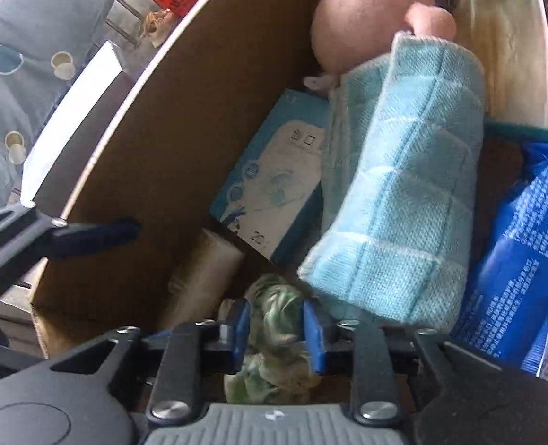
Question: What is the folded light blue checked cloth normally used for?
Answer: A cloth like that is normally used for wiping or drying things.

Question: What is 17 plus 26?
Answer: 43

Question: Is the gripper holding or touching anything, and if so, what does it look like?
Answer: It seems to be at a crumpled green and white item

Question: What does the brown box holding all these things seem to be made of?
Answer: It seems to be made of cardboard.

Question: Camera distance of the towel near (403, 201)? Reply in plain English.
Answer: Approximately 0.122 m.

